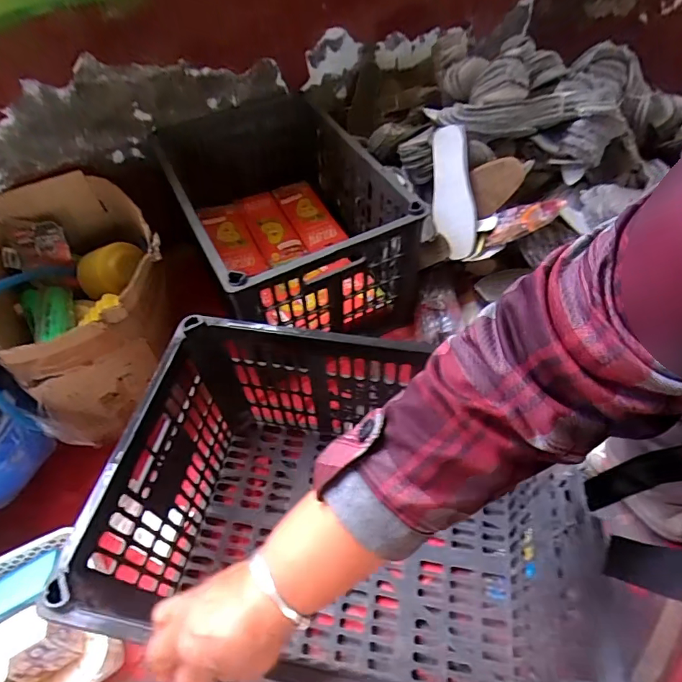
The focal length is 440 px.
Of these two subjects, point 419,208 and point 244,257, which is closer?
point 419,208

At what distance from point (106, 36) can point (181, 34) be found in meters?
0.231

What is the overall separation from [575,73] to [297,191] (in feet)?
2.007

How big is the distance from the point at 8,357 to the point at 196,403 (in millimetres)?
238

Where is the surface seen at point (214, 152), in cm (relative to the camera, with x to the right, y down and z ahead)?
(-30.3, -45.4, 106.7)

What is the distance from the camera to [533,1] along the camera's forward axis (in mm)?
1277

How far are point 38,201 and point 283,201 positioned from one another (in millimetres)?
495

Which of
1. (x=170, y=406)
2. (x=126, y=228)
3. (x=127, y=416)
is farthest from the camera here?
(x=126, y=228)

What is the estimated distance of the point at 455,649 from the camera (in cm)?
57.2

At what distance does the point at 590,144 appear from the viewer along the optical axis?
2.359 feet

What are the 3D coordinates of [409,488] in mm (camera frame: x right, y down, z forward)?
(44, 94, 282)

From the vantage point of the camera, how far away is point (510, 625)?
1.876ft

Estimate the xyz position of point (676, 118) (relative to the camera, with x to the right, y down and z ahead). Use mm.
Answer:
(637, -422, 843)

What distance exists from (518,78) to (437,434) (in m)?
0.686

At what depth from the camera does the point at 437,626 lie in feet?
1.935

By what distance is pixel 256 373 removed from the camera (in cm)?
65.1

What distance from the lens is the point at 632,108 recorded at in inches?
31.72

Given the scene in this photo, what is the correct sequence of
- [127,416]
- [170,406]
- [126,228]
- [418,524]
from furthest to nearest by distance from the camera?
[126,228] → [127,416] → [170,406] → [418,524]

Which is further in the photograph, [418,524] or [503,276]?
[503,276]

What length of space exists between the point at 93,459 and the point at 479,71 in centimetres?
95.5

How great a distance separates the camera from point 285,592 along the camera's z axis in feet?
0.995

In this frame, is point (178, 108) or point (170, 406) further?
point (178, 108)

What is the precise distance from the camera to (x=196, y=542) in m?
0.663
